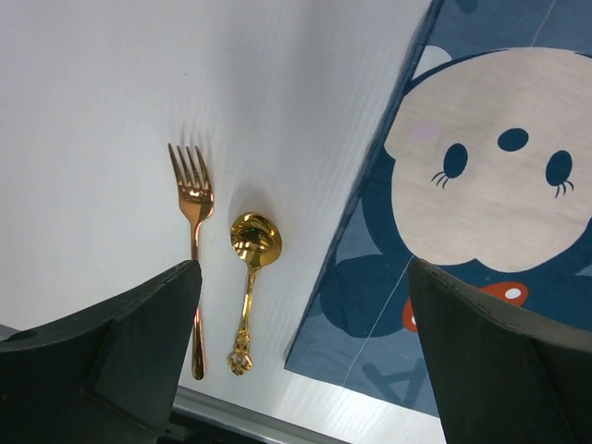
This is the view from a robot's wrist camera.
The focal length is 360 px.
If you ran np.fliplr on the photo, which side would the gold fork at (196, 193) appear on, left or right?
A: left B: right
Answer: B: right
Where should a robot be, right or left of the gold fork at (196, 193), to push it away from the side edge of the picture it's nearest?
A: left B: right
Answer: A: left
